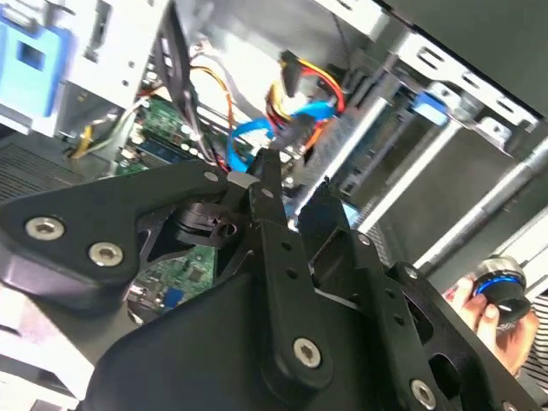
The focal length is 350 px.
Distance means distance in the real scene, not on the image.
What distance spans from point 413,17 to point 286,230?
110 mm

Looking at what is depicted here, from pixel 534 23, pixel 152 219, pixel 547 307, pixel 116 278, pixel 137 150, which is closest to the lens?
pixel 116 278

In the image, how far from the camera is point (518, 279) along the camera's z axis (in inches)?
16.02

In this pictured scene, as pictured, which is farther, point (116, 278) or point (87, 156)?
point (87, 156)

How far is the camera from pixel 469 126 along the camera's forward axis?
0.591ft

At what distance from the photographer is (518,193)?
0.595 feet

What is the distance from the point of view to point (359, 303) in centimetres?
9.3

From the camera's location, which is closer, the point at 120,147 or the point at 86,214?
the point at 86,214

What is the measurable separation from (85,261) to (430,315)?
0.308 ft

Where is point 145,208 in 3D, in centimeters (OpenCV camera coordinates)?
(-3.1, 0.1, 8.3)

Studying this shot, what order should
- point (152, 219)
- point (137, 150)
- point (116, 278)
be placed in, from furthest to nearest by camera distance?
point (137, 150) > point (152, 219) > point (116, 278)

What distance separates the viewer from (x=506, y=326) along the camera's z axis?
421mm

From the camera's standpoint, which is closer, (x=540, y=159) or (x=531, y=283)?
(x=540, y=159)

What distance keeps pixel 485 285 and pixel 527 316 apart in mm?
64

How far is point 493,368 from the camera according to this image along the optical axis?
0.286 feet

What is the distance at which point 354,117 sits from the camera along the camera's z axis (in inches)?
8.20

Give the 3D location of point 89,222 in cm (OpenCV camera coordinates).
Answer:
(-3.8, 0.4, 7.0)

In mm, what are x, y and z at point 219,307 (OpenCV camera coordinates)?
(-11, 21, 71)

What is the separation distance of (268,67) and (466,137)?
0.18 meters

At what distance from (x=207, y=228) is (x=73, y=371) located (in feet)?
0.18

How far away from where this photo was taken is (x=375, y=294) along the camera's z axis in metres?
0.09

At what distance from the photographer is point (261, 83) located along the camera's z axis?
32.4 cm

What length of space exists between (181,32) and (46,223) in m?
0.16
